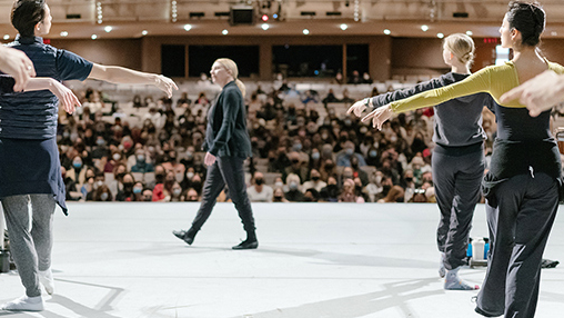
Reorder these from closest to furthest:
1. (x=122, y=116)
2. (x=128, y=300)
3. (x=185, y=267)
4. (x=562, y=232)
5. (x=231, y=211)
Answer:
(x=128, y=300)
(x=185, y=267)
(x=562, y=232)
(x=231, y=211)
(x=122, y=116)

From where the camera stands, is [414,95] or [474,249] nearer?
[414,95]

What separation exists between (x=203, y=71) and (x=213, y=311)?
23133 millimetres

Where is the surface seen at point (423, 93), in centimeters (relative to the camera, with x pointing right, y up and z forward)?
(62, 29, 382)

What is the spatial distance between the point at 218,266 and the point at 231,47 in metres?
22.5

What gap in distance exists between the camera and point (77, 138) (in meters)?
15.4

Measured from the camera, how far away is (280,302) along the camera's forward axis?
4926mm

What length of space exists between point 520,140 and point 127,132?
41.2ft

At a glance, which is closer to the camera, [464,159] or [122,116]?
[464,159]

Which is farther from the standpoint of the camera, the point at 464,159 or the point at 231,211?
the point at 231,211

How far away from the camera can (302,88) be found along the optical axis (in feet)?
78.4

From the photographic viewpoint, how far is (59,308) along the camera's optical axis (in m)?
4.72

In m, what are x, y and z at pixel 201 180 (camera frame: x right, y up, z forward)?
(-1.19, -0.32, 12.58)

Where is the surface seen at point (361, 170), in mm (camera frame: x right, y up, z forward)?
(1261, -185, 13862)

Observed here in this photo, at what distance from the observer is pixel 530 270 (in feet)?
12.9

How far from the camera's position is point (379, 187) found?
12.7m

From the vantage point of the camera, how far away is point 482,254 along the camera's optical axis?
635cm

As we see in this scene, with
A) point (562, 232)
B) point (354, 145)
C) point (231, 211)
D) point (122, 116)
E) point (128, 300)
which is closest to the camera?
point (128, 300)

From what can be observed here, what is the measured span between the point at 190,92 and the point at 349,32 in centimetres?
562

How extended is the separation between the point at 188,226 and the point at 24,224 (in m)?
3.58

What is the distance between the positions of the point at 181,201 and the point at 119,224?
2791 millimetres

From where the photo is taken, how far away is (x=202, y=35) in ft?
89.8

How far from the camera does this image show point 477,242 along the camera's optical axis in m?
6.36
